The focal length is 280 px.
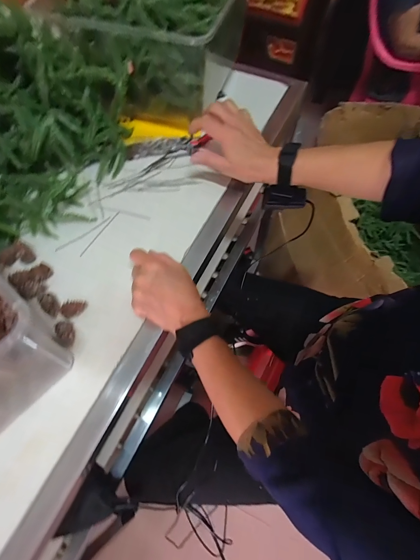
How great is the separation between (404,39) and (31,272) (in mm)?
1441

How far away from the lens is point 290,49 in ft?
3.383

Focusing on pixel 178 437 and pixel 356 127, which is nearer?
pixel 178 437

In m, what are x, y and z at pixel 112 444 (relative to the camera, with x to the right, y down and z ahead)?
(-0.187, 0.316, 0.480)

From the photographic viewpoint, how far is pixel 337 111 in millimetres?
1135

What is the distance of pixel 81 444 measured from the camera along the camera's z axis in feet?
1.346

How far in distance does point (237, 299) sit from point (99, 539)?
1.853ft

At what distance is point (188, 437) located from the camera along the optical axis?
52.4 cm

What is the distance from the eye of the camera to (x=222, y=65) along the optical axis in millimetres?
663

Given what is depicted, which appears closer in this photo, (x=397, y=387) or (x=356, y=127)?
(x=397, y=387)

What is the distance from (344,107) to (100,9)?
0.952 metres

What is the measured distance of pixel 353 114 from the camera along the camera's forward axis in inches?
45.48

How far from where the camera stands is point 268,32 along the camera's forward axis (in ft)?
3.187

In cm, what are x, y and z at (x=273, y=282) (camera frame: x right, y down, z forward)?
(15.0, 1.6, 65.5)

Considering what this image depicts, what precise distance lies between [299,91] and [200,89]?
0.775ft

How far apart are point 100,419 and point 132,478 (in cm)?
14.6

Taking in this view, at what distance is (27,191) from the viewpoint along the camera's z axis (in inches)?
18.54

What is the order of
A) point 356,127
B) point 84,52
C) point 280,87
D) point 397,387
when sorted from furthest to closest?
1. point 356,127
2. point 280,87
3. point 84,52
4. point 397,387

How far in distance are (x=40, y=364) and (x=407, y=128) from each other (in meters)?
1.361

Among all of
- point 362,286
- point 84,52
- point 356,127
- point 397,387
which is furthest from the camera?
point 356,127

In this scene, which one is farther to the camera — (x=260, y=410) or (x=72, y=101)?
(x=72, y=101)

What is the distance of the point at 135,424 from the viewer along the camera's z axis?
0.512 m

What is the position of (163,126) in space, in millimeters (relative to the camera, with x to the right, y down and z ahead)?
(-91, -283, 580)
